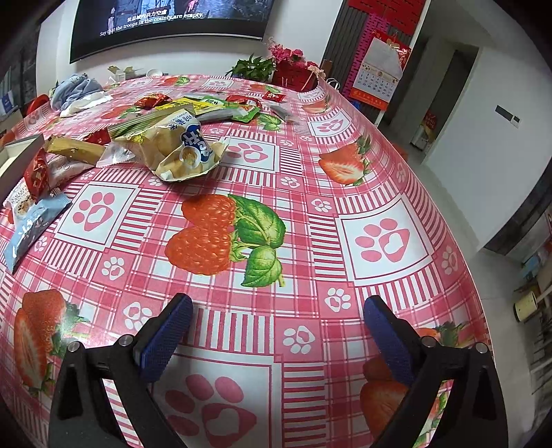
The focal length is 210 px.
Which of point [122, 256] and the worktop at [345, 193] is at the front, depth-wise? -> point [122, 256]
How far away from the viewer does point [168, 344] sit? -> 7.6 centimetres
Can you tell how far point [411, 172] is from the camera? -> 14.6 centimetres
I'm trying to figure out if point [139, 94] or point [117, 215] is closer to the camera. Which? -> point [117, 215]
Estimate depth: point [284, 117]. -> 31.6 centimetres
